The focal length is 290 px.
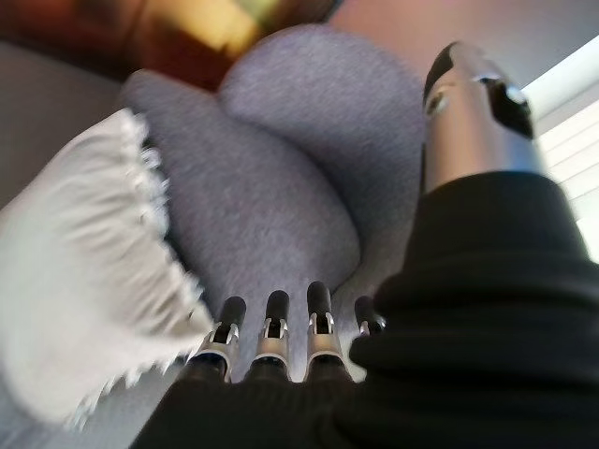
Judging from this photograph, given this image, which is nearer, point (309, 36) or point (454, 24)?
point (309, 36)

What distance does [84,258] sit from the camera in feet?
1.264

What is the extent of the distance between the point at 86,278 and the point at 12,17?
3.212 ft

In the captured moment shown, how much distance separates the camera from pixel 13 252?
0.417m

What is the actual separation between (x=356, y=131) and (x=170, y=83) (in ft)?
1.735

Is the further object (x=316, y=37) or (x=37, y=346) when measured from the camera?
(x=316, y=37)

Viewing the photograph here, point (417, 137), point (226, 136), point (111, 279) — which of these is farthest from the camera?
point (417, 137)

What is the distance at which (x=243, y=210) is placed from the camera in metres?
0.541

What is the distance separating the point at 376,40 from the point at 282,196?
0.839 m

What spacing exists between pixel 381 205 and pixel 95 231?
73.3 centimetres

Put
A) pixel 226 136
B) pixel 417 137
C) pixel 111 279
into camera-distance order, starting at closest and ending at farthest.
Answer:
pixel 111 279 < pixel 226 136 < pixel 417 137

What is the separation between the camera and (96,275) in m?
0.382

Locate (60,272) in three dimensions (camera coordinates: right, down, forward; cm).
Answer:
(-31.5, 6.1, 38.0)

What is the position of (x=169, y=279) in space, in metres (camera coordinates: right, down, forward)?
(-0.187, 0.076, 0.418)

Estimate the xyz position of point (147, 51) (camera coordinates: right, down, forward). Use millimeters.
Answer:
(-560, -649, 1070)

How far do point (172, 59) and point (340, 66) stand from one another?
0.745 metres

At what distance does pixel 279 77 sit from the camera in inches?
27.66

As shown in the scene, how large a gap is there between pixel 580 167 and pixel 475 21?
784 mm

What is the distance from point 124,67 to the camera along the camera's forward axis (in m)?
1.085

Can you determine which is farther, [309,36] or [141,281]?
[309,36]

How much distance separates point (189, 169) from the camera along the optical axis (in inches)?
20.05

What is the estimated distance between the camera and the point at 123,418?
59.1cm

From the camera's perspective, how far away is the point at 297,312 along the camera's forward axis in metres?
0.517
